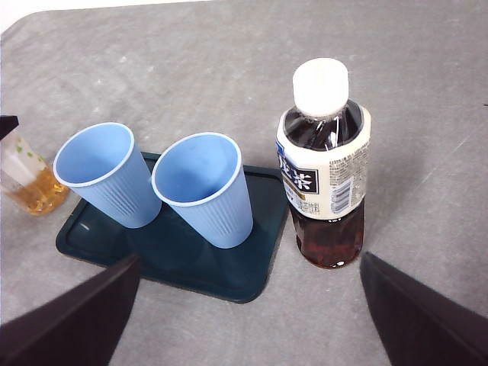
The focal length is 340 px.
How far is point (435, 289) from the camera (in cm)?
30.9
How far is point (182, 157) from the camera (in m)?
0.339
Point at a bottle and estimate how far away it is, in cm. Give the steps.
Location: (322, 135)
Opposite edges: (279, 160), (366, 165)
Span in pixels = sqrt((366 - 279)**2 + (165 - 160)**2) = 87 px
Real span ~ 5.6 cm
Depth = focal length * real span / span in pixels = 340 * 5.6 / 87 = 21.9 cm
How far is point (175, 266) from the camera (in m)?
0.370
